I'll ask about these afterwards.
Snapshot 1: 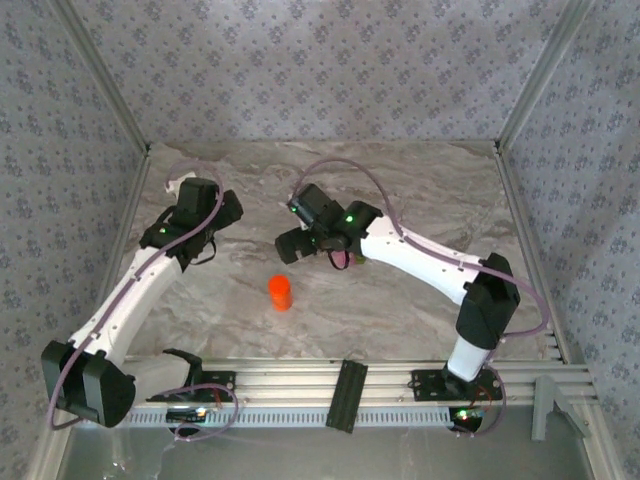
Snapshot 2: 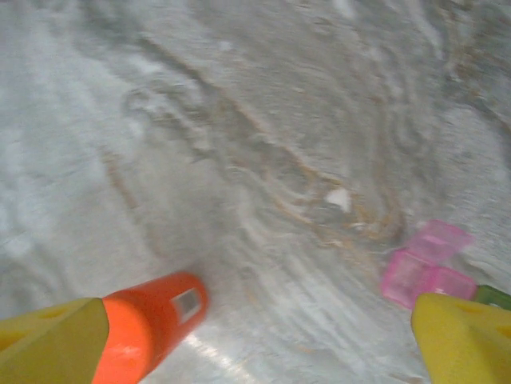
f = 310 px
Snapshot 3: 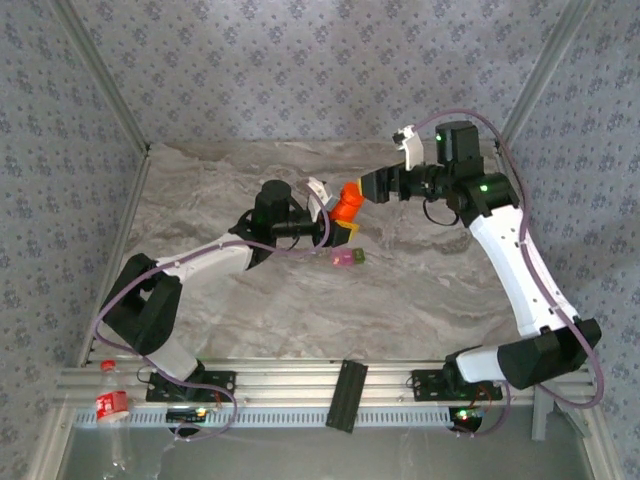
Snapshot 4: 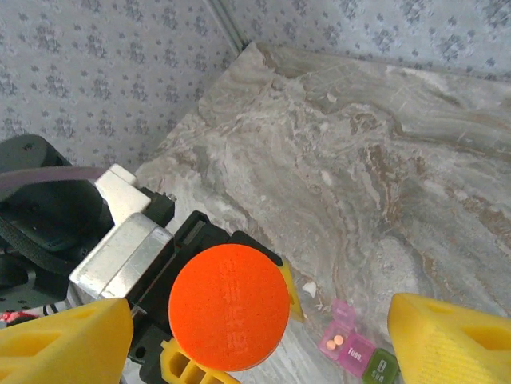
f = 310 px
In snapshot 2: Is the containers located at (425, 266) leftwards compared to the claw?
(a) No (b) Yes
a

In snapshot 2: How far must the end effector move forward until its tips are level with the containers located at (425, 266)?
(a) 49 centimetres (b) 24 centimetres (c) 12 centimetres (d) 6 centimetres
c

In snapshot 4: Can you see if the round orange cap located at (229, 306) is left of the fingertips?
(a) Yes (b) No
a

